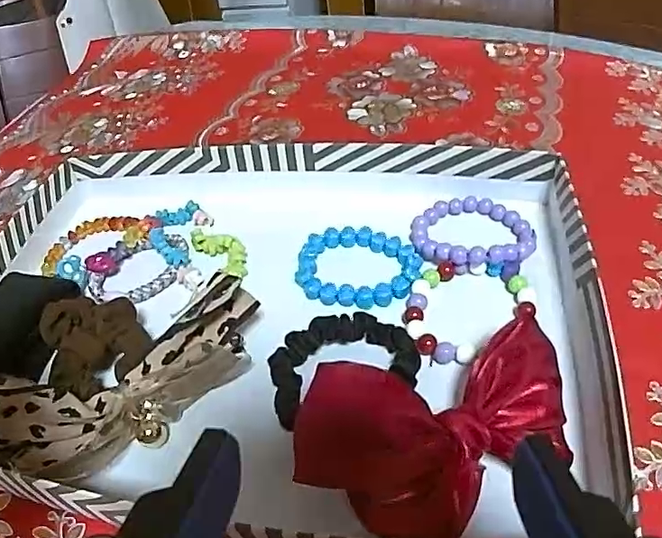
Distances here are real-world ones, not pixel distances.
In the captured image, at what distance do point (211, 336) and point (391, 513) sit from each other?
0.111m

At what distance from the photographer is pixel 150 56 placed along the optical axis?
1.989 feet

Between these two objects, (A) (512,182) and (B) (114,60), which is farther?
(B) (114,60)

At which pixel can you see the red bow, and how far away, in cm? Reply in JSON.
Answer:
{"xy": [422, 431], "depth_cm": 18.8}

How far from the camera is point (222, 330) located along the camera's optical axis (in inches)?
9.56

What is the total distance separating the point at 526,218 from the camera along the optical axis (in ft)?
0.996

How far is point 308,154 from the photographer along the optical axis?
12.88 inches

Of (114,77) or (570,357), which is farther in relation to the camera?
(114,77)

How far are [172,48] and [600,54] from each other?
47.8 cm

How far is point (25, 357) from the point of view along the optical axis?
0.243 meters

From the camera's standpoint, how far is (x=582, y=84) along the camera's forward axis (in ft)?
1.455

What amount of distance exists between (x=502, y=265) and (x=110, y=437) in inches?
8.06

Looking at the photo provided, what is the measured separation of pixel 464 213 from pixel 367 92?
19.2 cm

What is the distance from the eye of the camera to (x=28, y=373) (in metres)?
0.241

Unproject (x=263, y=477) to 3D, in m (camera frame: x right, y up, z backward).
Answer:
(-0.028, -0.082, -0.208)

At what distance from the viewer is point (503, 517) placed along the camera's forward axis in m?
0.183

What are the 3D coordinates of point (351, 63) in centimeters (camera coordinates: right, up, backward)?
(1.7, 19.9, -51.0)

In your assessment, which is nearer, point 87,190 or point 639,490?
point 639,490
